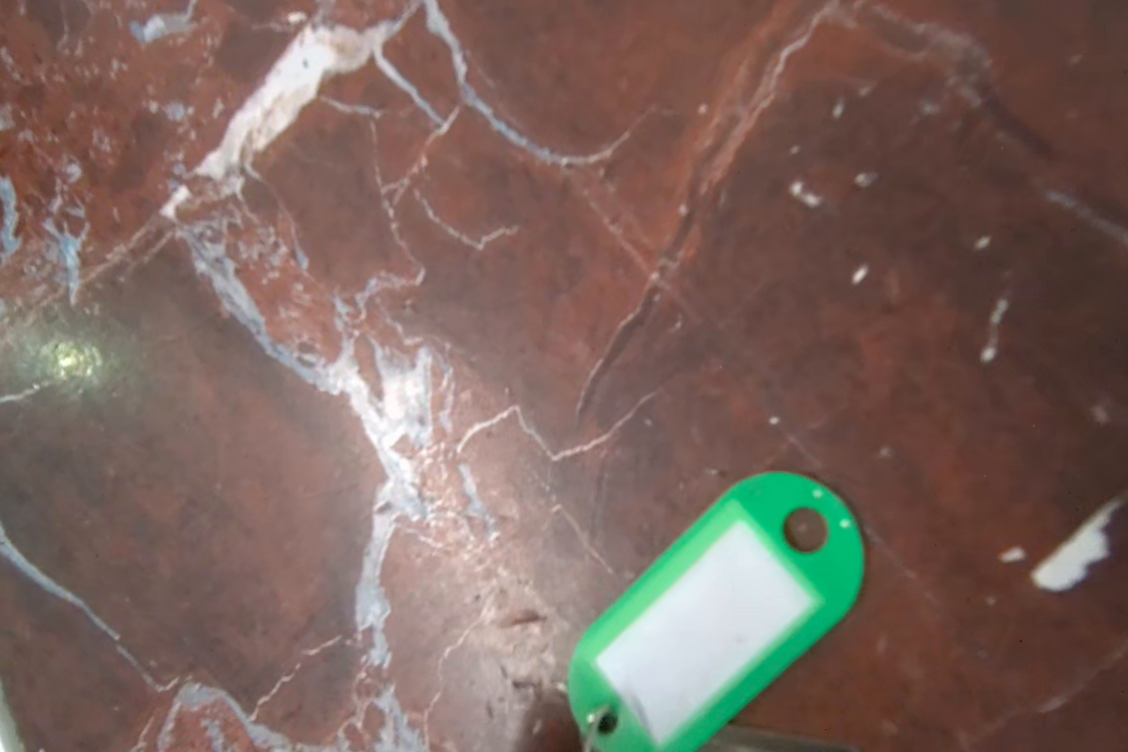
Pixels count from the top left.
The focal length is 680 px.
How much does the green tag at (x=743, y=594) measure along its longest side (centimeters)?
4.9

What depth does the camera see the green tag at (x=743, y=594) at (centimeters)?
9.7

